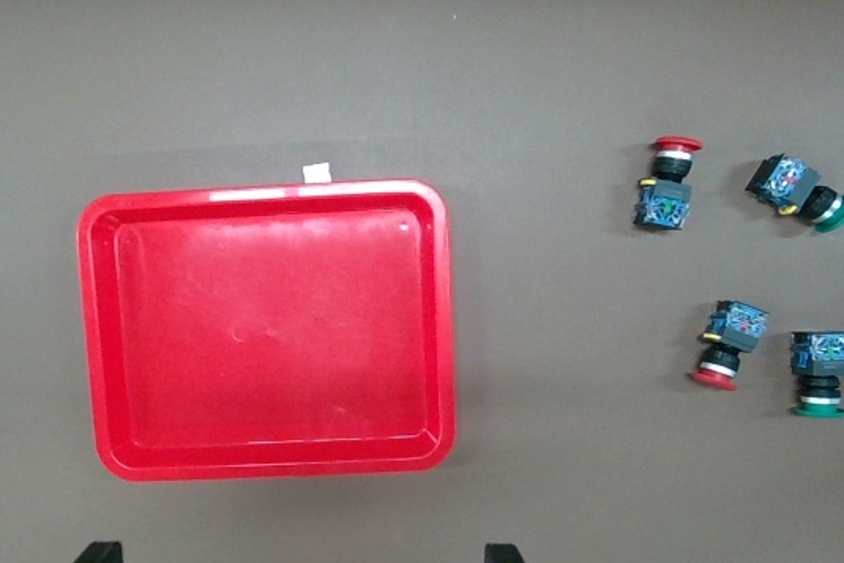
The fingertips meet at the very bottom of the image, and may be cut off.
For the next grasp on the red tray @ <270, 322>, shift left or shift right?
[A] right
[B] left
=> B
how far do the fingers have to go forward to get to the red tray @ <270, 322>
[A] 24.0 cm
[B] 41.6 cm
=> B
